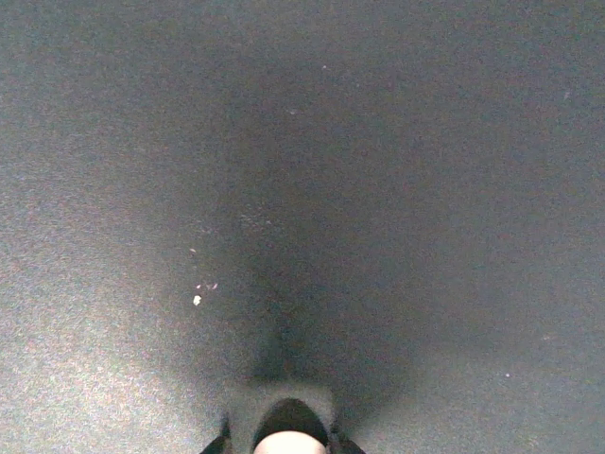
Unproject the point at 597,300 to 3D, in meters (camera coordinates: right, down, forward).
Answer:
(0.075, 0.019, 0.109)

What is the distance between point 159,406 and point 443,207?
0.09 meters

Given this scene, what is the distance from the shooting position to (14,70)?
0.09m

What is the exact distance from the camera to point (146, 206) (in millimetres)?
94

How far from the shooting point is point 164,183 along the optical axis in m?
0.09

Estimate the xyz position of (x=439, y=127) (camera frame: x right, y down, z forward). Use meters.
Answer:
(0.031, -0.023, 0.097)

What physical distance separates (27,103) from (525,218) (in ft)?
0.39

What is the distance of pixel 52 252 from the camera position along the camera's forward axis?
3.71 inches

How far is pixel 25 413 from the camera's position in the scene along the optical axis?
101 mm

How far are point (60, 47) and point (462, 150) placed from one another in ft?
0.31

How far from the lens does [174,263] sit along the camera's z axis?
0.320ft

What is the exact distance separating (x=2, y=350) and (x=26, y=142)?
0.05 m

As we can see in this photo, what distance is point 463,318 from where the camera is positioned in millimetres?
107

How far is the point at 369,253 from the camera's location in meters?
0.10

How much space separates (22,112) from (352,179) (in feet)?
0.25

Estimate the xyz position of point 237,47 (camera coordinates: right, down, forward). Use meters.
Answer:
(-0.014, -0.040, 0.090)

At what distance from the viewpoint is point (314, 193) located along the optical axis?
9.7 cm

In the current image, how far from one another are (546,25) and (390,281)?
0.221 ft
